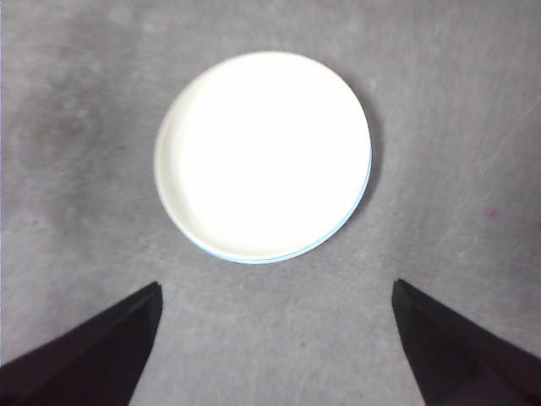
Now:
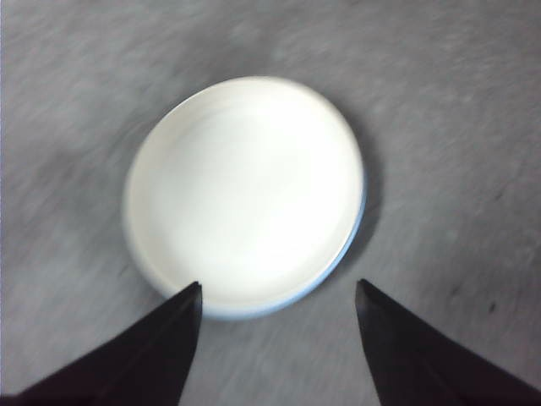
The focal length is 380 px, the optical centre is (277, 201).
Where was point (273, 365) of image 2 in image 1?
[169, 254]
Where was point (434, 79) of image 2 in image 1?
[265, 35]
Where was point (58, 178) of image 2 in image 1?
out of view
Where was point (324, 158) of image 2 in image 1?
[189, 100]
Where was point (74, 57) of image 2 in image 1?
out of view
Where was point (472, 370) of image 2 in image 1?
on the gripper
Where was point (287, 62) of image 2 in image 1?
[156, 34]
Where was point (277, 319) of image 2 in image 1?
[169, 222]
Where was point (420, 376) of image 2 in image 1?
on the gripper
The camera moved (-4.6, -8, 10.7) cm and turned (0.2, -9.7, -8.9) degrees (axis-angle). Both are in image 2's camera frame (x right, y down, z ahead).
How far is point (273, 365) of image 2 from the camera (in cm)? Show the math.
Match in image 1: (169, 254)
Lens distortion: small
With the camera's turn undone = (169, 254) rotated by (-0.2, 9.7, 8.9) degrees = (229, 242)
Disparity in y = 242 - 365 = -123 px
Pixels from centre = 242 - 201 = 41 px
Depth = (focal length · move down - pixels from centre · move ahead) / disparity = (380 · (-8) - 41 · 10.7) / (-123) = (-3040 - 438.7) / (-123) = -3478.7 / (-123) = 28.3 cm
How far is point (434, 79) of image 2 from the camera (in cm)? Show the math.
Match in image 1: (265, 35)
Lens distortion: small
With the camera's turn undone = (265, 35) rotated by (-0.2, 9.7, 8.9) degrees = (356, 39)
Disparity in x = 356 - 434 = -78 px
Pixels from centre = 356 - 277 = 79 px
Depth = (focal length · move right - pixels from centre · move ahead) / disparity = (380 · (-4.6) - 79 · 10.7) / (-78) = (-1748 - 845.3) / (-78) = -2593.3 / (-78) = 33.2 cm
